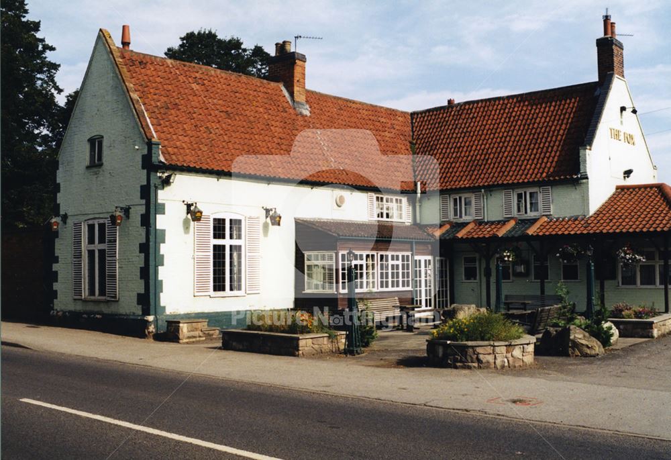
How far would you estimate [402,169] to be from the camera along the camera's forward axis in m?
29.9

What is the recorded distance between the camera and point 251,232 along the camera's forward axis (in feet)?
74.2

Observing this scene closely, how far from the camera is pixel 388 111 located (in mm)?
32688

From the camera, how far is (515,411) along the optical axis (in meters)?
9.79

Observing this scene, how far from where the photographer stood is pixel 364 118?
30719 mm

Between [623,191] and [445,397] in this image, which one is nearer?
[445,397]

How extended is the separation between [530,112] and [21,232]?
21215 mm

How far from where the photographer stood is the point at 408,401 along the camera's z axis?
10695 millimetres

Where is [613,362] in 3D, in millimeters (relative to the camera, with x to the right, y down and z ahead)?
(6035, 2868, 14914)

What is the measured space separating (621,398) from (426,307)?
1683cm

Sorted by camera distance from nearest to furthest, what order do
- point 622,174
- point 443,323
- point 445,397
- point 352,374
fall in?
point 445,397
point 352,374
point 443,323
point 622,174

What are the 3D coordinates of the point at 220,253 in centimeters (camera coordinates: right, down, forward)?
(-365, 75, 2181)

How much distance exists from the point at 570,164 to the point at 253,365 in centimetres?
1695

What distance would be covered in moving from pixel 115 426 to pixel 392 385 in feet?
17.4

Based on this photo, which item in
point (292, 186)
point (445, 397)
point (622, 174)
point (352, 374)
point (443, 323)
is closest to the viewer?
point (445, 397)

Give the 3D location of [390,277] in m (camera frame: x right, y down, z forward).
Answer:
(2.03, 1.72, 25.22)

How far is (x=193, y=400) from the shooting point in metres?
10.5

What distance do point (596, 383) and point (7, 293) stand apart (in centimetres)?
2263

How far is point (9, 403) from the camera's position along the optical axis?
32.3 feet

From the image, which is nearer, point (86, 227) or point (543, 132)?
point (86, 227)

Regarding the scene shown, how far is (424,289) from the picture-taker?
27406 mm

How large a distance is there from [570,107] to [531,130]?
5.83ft

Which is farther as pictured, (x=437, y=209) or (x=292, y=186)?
(x=437, y=209)
